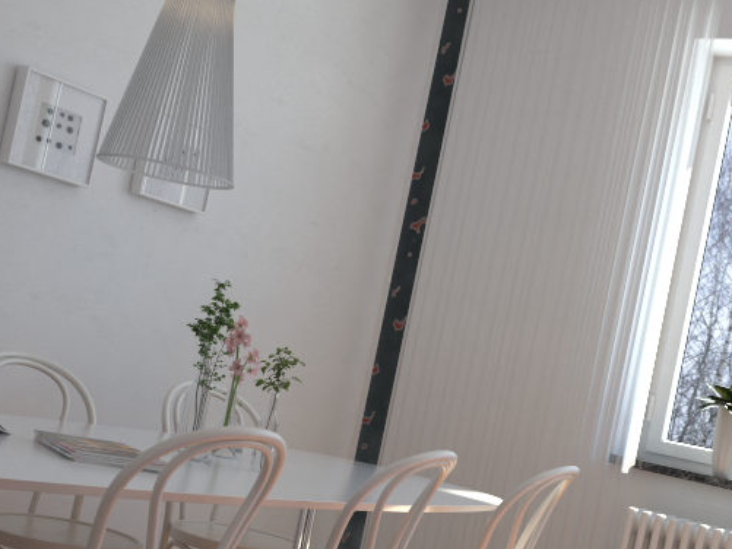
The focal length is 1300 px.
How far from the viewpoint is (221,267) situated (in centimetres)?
440

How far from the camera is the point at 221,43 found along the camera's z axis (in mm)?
2708

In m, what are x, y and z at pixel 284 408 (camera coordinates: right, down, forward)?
(-0.30, 0.50, 4.78)

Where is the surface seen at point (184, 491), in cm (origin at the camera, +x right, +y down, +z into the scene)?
(-32, 39, 230)

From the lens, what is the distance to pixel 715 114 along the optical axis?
480cm

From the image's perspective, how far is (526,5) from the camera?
4.98 m

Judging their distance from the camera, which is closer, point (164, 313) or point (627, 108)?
point (164, 313)

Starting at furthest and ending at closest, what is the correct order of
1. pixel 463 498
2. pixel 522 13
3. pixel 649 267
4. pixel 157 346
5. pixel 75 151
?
pixel 522 13 > pixel 649 267 > pixel 157 346 > pixel 75 151 > pixel 463 498

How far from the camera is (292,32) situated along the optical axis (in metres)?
4.56

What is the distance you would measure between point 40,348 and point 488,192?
6.23 feet

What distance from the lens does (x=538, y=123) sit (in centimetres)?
487

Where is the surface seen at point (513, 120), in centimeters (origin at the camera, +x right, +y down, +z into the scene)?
(56, -58, 493)

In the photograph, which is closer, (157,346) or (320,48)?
(157,346)

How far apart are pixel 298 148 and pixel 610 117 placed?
44.4 inches

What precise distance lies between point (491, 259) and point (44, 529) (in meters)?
2.24

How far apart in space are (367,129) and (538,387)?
3.90 ft

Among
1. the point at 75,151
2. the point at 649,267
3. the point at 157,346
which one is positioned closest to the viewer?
the point at 75,151

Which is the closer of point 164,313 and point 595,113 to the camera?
point 164,313

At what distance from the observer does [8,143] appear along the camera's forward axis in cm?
358

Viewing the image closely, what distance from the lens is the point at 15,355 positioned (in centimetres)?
335

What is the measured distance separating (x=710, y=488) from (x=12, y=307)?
2.35 meters

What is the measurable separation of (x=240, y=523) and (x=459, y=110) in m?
3.08

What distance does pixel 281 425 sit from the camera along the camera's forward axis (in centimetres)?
478
